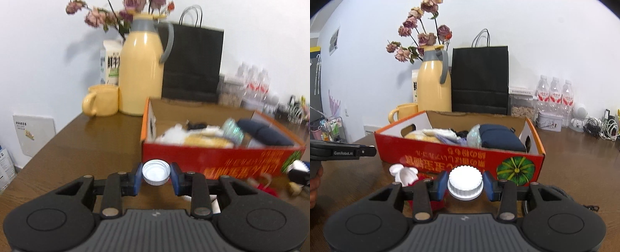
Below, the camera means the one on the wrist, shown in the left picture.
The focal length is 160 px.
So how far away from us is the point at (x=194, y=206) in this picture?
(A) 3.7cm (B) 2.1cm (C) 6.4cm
(C) 6.4cm
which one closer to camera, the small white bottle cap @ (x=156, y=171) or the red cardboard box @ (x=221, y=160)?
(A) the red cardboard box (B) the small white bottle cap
(B) the small white bottle cap
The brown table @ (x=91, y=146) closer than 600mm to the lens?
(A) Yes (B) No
(A) Yes
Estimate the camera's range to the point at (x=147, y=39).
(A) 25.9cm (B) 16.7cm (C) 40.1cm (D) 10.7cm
(C) 40.1cm
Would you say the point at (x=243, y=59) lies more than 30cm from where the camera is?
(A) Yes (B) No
(A) Yes
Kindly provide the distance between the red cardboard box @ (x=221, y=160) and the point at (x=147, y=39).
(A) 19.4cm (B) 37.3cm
(B) 37.3cm
